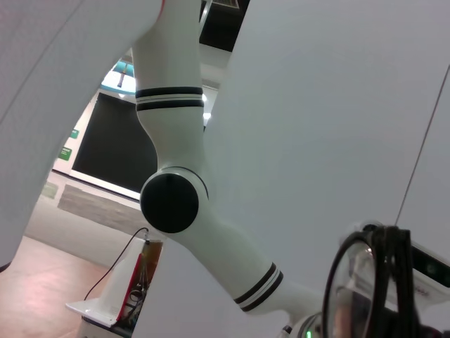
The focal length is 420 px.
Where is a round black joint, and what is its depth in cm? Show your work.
Position in the image: (169, 198)
Edge pixels: (148, 181), (191, 224)
Size in pixels = sqrt((191 - 148)**2 + (224 - 181)**2) = 61 px
Actual size ~ 5.1 cm
Depth = focal length * actual size / size in pixels = 420 * 5.1 / 61 = 35.1 cm
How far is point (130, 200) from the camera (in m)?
3.35
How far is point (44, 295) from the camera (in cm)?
214.8
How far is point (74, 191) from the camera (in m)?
3.42
